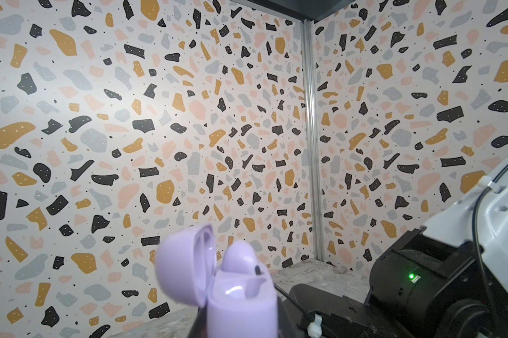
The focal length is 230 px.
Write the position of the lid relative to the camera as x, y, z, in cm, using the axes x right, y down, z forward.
[-1.8, 2.5, 7.6]
